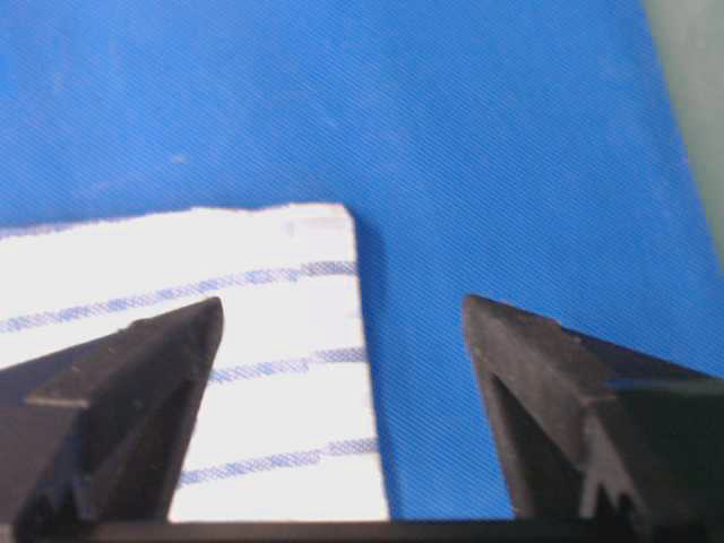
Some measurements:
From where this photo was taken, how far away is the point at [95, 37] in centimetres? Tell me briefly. 23.9cm, roughly.
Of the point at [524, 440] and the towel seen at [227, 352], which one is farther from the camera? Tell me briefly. The towel seen at [227, 352] is farther.
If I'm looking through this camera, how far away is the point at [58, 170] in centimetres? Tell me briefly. It's about 23.1cm away.
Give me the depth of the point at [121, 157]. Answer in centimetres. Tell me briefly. 23.4cm from the camera.
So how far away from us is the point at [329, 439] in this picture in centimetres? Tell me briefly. About 22.5cm from the camera.
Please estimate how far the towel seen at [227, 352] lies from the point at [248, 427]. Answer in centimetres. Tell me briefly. Around 2.4cm, point to point.
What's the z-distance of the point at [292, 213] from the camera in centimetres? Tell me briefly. It's roughly 23.5cm from the lens.
